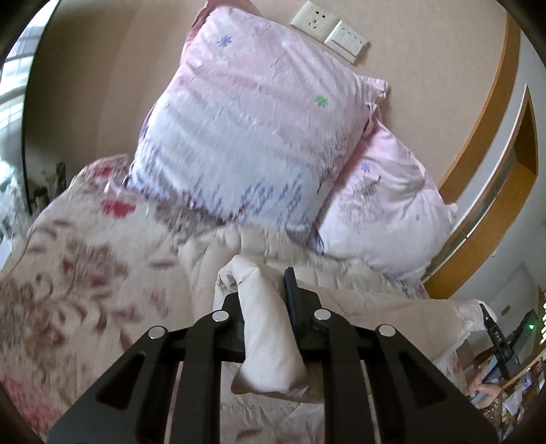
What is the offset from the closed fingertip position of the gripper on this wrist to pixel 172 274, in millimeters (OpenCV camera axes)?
(-134, 36, 126)

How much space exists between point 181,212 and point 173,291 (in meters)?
0.160

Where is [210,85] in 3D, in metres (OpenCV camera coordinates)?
(-0.097, -0.215, 0.270)

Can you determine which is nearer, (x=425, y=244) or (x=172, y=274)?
(x=172, y=274)

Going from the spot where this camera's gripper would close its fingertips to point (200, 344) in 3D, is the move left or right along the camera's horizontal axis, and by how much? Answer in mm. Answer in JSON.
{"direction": "left", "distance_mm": 25}

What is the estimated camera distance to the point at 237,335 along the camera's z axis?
0.074m

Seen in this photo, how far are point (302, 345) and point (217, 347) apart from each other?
0.032 metres

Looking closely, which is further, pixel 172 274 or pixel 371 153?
pixel 371 153

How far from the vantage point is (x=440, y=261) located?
1.353 metres

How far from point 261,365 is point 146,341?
44mm

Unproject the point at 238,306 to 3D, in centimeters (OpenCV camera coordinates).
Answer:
(-1.5, 3.9, 9.1)

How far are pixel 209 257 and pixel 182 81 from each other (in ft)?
0.923

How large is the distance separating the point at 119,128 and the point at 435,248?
95.2cm

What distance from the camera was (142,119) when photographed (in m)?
0.379

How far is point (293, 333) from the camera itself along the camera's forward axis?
7.4 cm

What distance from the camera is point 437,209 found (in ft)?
1.530

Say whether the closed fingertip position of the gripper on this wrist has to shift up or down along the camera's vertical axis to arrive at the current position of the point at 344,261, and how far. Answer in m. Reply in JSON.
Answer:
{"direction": "down", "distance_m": 0.057}

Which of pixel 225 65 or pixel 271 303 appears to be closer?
pixel 271 303

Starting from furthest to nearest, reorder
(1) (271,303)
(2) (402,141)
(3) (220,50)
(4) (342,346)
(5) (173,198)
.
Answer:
1. (2) (402,141)
2. (5) (173,198)
3. (3) (220,50)
4. (1) (271,303)
5. (4) (342,346)

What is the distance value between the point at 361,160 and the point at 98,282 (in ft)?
1.675

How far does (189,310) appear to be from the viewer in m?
0.231

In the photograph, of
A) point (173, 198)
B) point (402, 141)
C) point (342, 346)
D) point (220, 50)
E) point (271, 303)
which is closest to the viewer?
point (342, 346)

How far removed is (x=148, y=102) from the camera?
1.177 ft

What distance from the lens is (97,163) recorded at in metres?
0.304

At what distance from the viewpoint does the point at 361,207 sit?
1.387ft

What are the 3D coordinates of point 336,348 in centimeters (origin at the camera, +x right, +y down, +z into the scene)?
(2.2, 4.3, 5.9)

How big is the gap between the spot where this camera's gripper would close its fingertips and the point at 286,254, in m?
0.233
